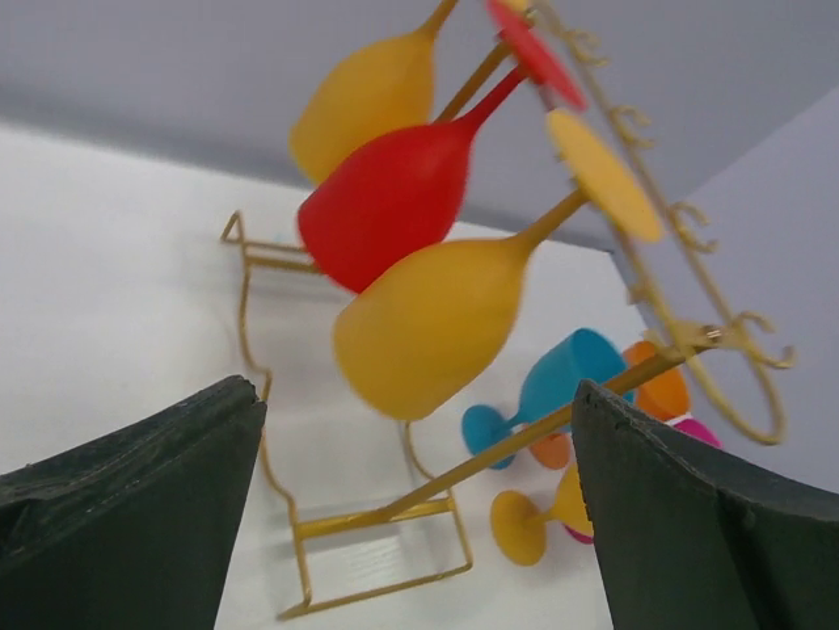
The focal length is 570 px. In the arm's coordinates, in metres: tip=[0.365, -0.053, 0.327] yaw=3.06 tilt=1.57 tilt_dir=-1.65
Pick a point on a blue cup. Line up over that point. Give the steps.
Blue cup: at (584, 351)
Where the gripper would land: (136, 612)
Error right in the picture ≈ 0.296 m
Error up in the picture ≈ 0.240 m
Picture right, in the arm's axes = (cos(yaw), sin(yaw)) = (cos(3.06), sin(3.06)) = (-0.997, 0.082)
Picture up, in the arm's axes = (-sin(yaw), cos(yaw)) = (-0.082, -0.997)
Move = error right · picture right + error up · picture up = 0.296 · (-0.997, 0.082) + 0.240 · (-0.082, -0.997) = (-0.315, -0.215) m
Goal = tip + move = (0.365, -0.053) + (-0.315, -0.215) = (0.050, -0.268) m
Length of the move = √((-0.315)² + (-0.215)²) = 0.381 m
Lined up before the move (within 0.02 m)? 0.381 ≥ 0.02, so no
